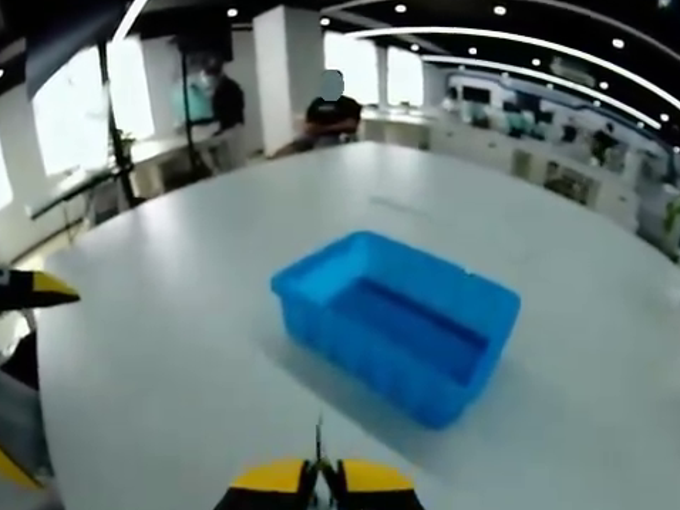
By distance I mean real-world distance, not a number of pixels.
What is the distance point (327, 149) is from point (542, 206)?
70.3 cm

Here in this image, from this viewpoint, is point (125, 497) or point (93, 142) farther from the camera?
point (93, 142)

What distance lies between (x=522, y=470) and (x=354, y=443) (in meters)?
0.121

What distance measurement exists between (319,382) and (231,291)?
0.151 meters

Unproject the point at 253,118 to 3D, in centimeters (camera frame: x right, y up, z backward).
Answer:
(-121.4, 207.3, -403.0)

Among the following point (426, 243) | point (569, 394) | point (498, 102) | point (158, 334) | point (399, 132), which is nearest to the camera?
point (569, 394)

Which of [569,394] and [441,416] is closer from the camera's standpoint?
[441,416]

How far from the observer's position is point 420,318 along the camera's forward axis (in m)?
0.265

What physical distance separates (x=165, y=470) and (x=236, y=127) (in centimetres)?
247.4

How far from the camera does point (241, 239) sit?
0.414 m

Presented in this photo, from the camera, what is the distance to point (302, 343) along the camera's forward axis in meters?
0.238

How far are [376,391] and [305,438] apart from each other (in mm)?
62

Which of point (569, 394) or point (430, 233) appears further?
point (430, 233)

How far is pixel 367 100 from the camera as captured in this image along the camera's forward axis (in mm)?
4761

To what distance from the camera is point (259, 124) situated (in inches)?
162.09

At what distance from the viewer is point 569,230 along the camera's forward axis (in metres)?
0.503

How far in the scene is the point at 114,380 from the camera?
0.193 m

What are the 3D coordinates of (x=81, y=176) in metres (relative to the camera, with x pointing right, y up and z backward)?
(-0.746, 0.279, -0.631)

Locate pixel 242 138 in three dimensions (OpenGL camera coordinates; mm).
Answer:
(-761, 974, -2237)

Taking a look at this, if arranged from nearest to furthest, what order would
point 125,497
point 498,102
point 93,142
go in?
point 125,497 → point 93,142 → point 498,102

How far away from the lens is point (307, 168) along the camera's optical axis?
770 mm

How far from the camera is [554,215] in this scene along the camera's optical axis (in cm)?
57.4

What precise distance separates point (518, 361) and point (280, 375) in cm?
20.5
